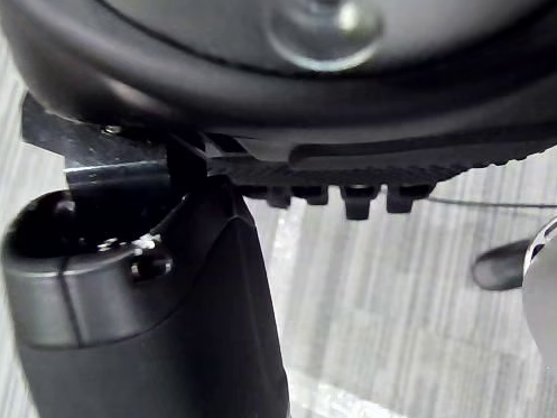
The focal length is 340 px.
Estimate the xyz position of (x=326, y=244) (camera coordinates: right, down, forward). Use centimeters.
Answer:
(9.6, 7.2, 66.4)

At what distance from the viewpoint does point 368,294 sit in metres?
0.621

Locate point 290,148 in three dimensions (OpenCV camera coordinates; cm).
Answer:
(0.2, -1.1, 6.5)

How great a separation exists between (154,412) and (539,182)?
27.20 inches

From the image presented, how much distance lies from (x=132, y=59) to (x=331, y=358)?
2.165 ft

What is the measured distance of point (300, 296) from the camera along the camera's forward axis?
2.174 feet

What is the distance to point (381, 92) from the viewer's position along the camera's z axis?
4.7 centimetres

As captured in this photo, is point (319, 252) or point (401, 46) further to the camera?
point (319, 252)

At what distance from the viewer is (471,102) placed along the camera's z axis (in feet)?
0.152

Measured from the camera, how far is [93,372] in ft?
0.145

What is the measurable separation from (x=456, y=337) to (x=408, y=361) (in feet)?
0.306

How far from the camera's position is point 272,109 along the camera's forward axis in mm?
51

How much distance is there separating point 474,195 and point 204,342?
638 millimetres

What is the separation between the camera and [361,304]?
0.622 meters

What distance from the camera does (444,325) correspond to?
568 millimetres

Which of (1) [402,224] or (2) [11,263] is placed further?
(1) [402,224]

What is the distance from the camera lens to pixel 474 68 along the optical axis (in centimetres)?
4.4

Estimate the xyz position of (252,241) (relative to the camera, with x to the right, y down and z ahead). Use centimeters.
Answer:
(-0.5, 0.7, 6.7)

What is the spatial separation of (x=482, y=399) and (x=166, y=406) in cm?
66.3

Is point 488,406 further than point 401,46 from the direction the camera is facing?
Yes

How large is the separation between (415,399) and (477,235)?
12.08 inches
